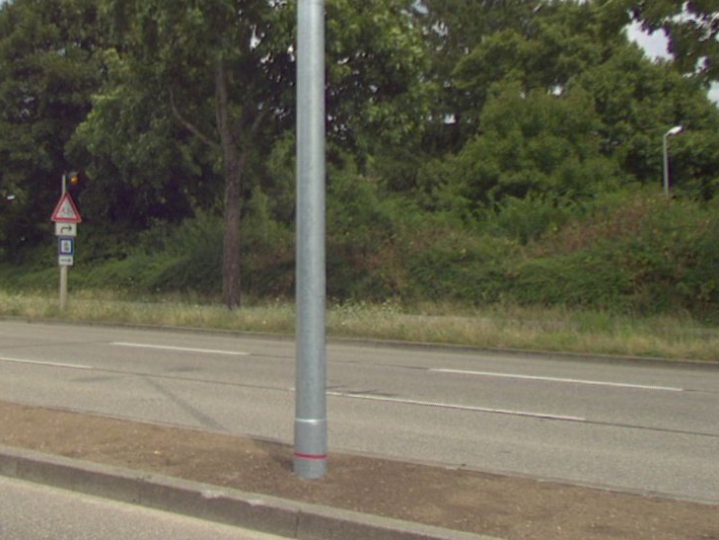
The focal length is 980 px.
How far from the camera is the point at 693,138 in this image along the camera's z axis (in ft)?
137

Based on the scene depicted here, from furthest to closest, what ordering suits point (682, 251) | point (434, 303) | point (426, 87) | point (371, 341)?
1. point (434, 303)
2. point (682, 251)
3. point (426, 87)
4. point (371, 341)

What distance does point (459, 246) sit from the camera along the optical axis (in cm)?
2536

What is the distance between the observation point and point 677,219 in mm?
24295

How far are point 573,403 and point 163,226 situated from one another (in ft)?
96.7

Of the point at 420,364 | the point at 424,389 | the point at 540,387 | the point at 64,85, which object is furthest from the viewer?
the point at 64,85

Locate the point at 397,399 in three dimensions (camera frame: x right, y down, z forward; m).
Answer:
(0.35, 1.29, 10.57)

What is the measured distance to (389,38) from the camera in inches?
815

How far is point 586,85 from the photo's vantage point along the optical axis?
4176 centimetres

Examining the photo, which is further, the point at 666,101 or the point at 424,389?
the point at 666,101

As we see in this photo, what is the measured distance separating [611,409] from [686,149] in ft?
108

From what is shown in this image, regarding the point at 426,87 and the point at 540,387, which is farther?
the point at 426,87

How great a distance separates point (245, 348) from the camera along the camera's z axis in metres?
17.8

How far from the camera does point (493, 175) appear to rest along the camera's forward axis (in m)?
37.7

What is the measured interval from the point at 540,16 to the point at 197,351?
118ft

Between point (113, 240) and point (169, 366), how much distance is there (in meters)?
19.1

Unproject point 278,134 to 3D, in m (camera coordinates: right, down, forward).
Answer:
(-2.13, -3.43, 25.95)

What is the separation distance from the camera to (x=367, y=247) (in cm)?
2725

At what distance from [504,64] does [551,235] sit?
64.8ft

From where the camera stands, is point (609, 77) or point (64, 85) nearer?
point (64, 85)

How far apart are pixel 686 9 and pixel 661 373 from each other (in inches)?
233

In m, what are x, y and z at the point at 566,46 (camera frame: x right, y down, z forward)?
(8.31, -9.07, 43.94)

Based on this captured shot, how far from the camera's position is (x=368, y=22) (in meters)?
20.6
